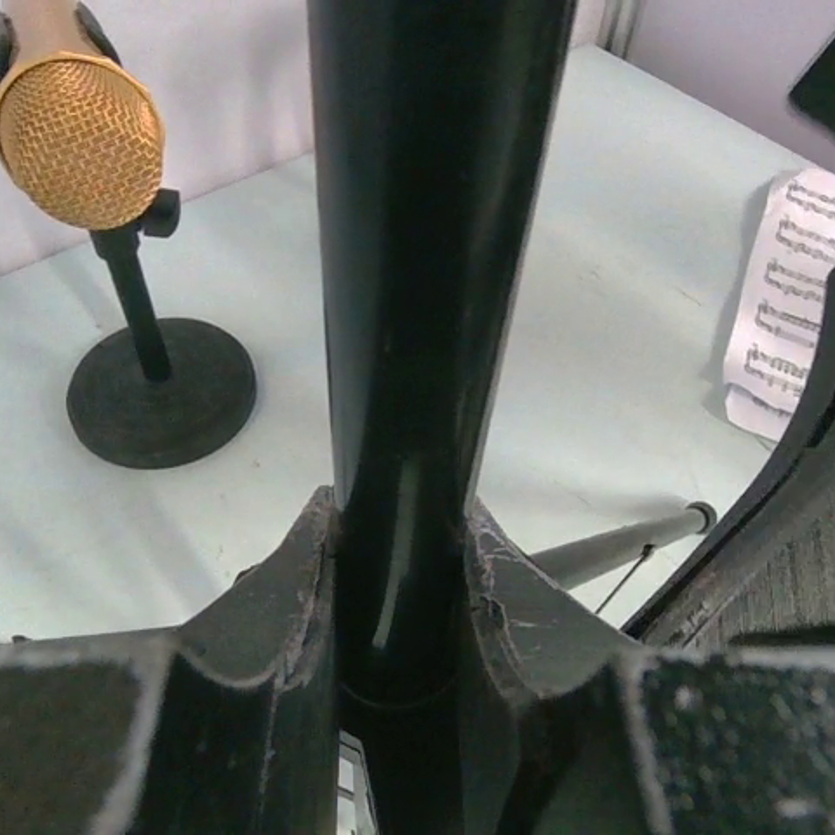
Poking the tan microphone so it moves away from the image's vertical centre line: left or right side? right
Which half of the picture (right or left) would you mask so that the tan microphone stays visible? right
